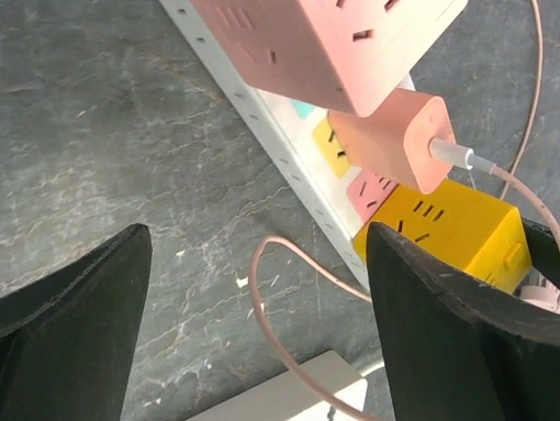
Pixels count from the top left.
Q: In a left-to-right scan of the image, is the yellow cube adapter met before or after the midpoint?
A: after
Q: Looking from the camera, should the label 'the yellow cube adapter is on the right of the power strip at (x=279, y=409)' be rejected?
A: no
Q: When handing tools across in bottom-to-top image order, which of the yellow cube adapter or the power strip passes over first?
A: the power strip
